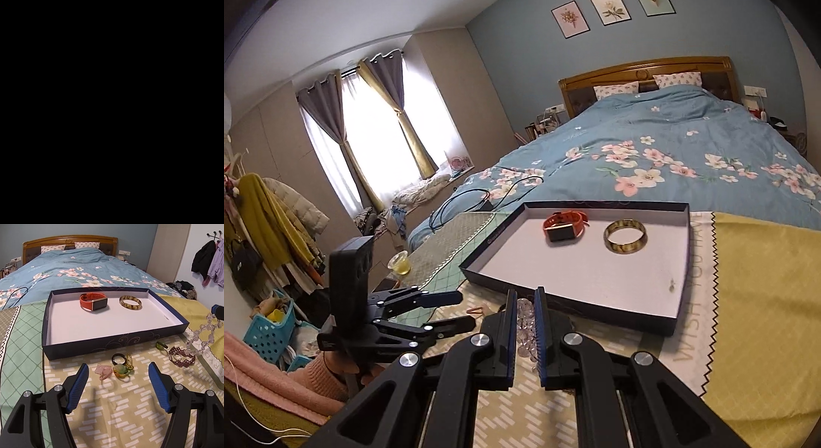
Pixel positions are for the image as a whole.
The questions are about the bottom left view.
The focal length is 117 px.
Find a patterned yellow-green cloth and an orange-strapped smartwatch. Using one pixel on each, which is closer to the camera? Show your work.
Patterned yellow-green cloth: at (109, 411), depth ≈ 11.5 cm
Orange-strapped smartwatch: at (93, 303), depth ≈ 24.1 cm
Depths: 11.5 < 24.1
Answer: patterned yellow-green cloth
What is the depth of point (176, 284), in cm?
152.4
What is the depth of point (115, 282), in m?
0.71
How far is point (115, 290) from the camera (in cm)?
31.9
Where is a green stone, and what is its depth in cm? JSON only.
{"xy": [121, 370], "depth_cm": 15.2}
